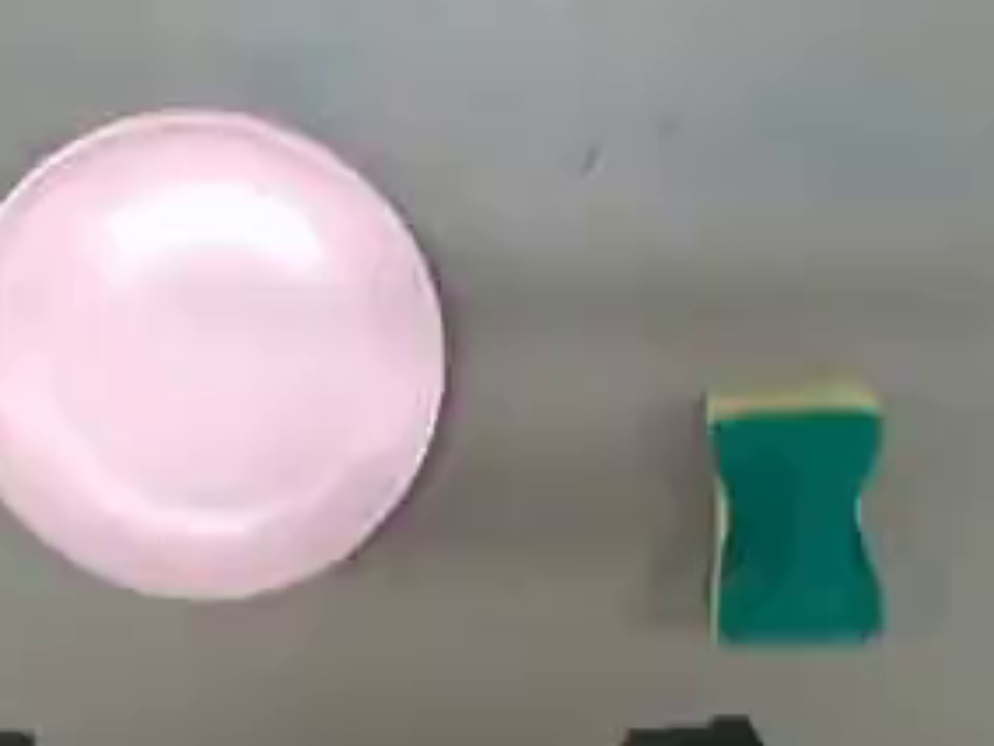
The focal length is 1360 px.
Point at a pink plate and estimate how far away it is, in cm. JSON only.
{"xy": [197, 327], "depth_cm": 56.4}
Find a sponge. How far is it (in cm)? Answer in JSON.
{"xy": [799, 450], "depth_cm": 54.4}
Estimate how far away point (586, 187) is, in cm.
55.1
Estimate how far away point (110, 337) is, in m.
0.56
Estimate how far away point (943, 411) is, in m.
0.56
